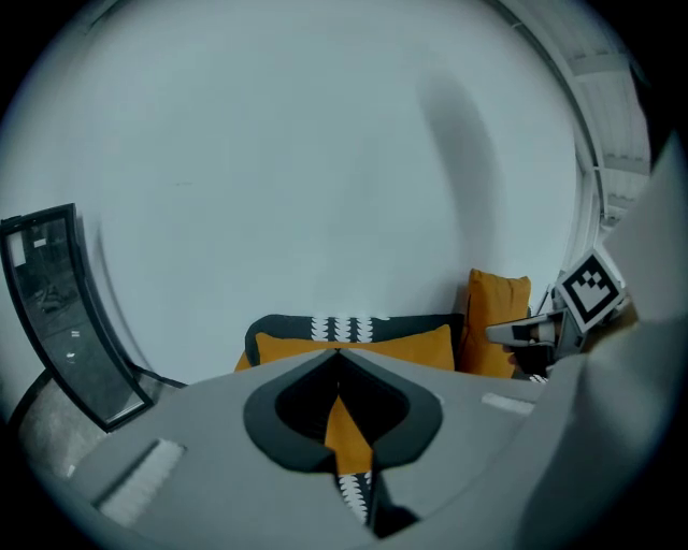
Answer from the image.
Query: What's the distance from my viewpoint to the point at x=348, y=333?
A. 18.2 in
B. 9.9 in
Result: A.
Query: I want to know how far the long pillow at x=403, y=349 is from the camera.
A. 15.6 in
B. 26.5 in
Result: A.
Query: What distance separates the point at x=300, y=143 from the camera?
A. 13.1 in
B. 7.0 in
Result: A.
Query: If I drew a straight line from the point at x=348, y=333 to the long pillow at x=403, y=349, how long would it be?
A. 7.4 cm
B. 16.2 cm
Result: B.
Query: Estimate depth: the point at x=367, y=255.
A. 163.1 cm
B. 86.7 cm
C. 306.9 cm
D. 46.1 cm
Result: D.
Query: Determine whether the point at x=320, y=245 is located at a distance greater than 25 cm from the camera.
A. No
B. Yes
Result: B.
